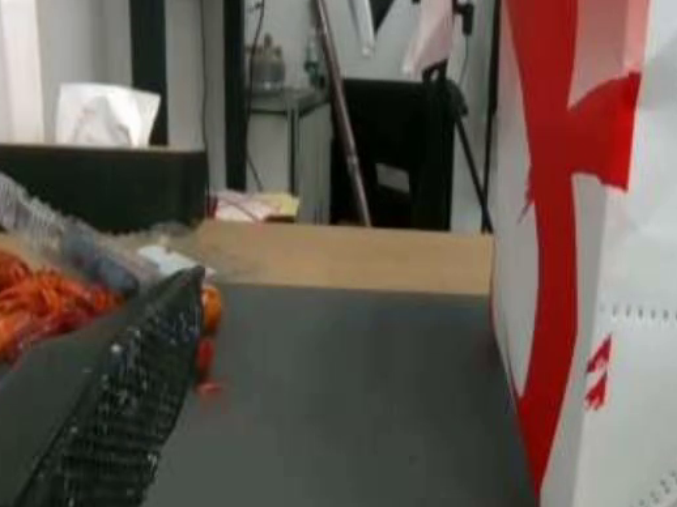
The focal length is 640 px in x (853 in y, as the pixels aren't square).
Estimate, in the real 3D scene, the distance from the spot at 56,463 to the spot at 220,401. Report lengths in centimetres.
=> 35 centimetres
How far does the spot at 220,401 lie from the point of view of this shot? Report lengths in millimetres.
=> 425 millimetres
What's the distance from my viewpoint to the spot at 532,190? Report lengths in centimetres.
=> 30 centimetres
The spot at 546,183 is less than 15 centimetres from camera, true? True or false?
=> false
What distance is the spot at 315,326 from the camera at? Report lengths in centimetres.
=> 55 centimetres
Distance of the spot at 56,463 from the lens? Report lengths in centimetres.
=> 8 centimetres
